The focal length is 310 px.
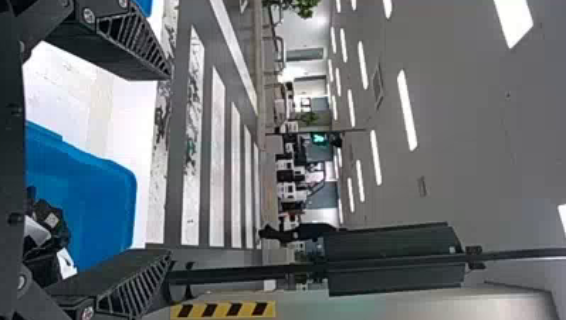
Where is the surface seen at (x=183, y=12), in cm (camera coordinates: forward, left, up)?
(305.0, 98.4, 147.1)

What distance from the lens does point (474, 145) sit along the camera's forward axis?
2933 millimetres

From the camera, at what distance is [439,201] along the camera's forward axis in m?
3.80

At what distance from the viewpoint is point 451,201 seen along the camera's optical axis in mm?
3460

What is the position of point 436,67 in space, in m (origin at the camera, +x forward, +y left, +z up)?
(3.653, -1.821, 1.106)

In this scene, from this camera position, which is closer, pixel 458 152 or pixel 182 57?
pixel 182 57

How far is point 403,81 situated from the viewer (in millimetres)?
4673

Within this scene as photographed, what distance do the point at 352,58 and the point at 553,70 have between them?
5.86 m

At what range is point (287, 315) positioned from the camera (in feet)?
7.20

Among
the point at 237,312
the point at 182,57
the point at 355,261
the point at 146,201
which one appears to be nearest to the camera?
the point at 146,201

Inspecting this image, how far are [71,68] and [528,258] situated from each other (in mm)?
1938

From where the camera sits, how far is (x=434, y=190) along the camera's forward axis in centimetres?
390.5

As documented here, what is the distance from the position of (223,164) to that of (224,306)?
2.10 metres

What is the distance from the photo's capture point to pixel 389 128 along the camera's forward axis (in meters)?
5.67

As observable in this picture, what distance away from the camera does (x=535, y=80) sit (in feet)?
7.00

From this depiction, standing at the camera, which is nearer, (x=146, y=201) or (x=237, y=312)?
(x=146, y=201)

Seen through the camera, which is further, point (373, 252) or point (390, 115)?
point (390, 115)

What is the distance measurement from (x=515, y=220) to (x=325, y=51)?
22.708 ft

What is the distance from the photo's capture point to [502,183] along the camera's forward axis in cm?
254.8

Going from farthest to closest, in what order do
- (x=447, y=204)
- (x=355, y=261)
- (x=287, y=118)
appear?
(x=287, y=118), (x=447, y=204), (x=355, y=261)

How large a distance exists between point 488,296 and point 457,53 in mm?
2336

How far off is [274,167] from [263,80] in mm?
2253

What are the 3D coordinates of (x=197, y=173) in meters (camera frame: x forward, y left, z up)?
(3.110, 0.859, -0.137)
